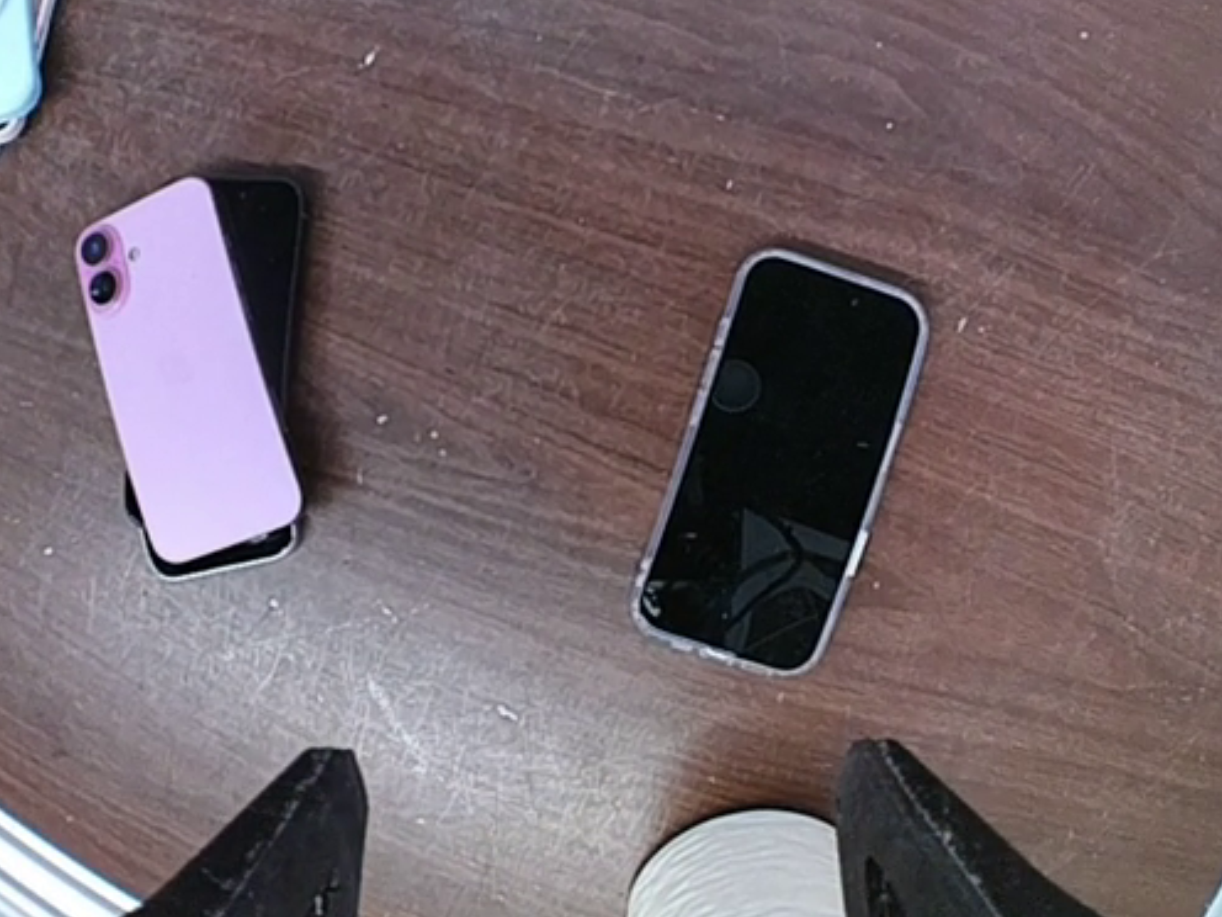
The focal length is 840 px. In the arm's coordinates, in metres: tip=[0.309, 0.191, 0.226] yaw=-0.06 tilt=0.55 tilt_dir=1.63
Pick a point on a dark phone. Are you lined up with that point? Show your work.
Dark phone: at (259, 208)
Going straight down, the gripper lands at: (638, 574)
Error right in the image ≈ -0.148 m
Error up in the image ≈ 0.142 m
Image right, in the arm's axes = (cos(yaw), sin(yaw)) = (cos(-0.06), sin(-0.06)) = (0.998, -0.060)
Image up, in the arm's axes = (-sin(yaw), cos(yaw)) = (0.060, 0.998)
Move = error right × image right + error up × image up = -0.148 × (0.998, -0.060) + 0.142 × (0.060, 0.998) = (-0.139, 0.151) m
Goal = tip + move = (0.309, 0.191) + (-0.139, 0.151) = (0.170, 0.342) m
Length of the move = √((-0.139)² + 0.151²) = 0.205 m
Lined up (within 0.02 m)? 0.205 ≥ 0.02, so no
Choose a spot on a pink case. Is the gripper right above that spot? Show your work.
Pink case: at (210, 464)
Going straight down, the gripper lands at: (638, 574)
Error right in the image ≈ -0.161 m
Error up in the image ≈ 0.039 m
Image right, in the arm's axes = (cos(yaw), sin(yaw)) = (cos(-0.06), sin(-0.06)) = (0.998, -0.060)
Image up, in the arm's axes = (-sin(yaw), cos(yaw)) = (0.060, 0.998)
Move = error right × image right + error up × image up = -0.161 × (0.998, -0.060) + 0.039 × (0.060, 0.998) = (-0.158, 0.049) m
Goal = tip + move = (0.309, 0.191) + (-0.158, 0.049) = (0.151, 0.240) m
Length of the move = √((-0.158)² + 0.049²) = 0.165 m
Lined up (within 0.02 m)? 0.165 ≥ 0.02, so no
